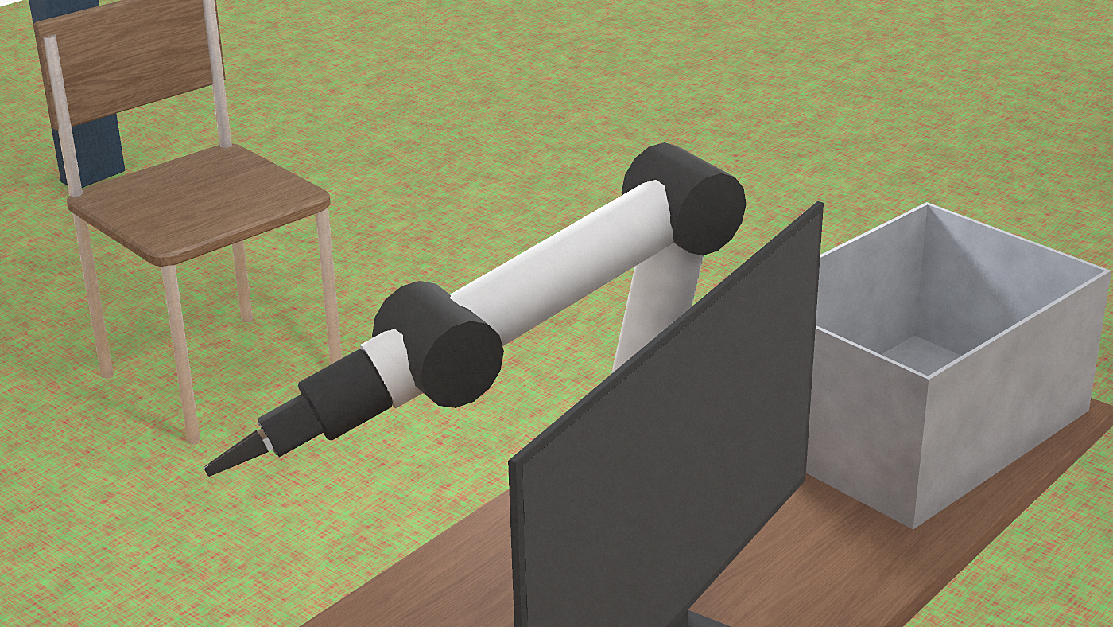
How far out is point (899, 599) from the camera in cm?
198.3

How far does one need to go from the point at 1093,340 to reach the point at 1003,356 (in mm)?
232

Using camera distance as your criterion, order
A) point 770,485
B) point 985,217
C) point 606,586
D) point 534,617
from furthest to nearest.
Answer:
point 985,217 → point 770,485 → point 606,586 → point 534,617

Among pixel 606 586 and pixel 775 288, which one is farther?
pixel 775 288

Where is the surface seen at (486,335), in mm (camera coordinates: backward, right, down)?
(-1688, -70, 22)

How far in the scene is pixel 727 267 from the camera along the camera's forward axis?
14.055ft

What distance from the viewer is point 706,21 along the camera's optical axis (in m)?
5.937

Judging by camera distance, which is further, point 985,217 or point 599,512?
point 985,217

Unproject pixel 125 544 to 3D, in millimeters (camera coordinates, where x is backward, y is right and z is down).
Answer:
(-3300, -849, 455)

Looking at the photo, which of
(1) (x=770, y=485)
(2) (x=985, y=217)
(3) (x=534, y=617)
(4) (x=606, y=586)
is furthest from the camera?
(2) (x=985, y=217)

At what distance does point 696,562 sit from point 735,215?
385 mm

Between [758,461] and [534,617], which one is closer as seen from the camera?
[534,617]

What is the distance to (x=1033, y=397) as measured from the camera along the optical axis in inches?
86.80

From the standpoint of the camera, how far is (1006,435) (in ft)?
7.185

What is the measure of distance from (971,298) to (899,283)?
0.344 ft

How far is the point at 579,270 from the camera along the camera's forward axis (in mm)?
1769

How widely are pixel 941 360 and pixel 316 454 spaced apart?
1563 mm

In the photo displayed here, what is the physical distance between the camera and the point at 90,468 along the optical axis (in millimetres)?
3537

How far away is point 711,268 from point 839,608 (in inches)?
92.79

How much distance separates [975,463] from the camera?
84.93 inches

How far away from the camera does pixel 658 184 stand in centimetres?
184.4

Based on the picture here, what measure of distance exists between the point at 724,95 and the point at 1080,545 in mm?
2411

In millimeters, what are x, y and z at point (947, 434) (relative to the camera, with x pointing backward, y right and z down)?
(-2077, 484, 150)
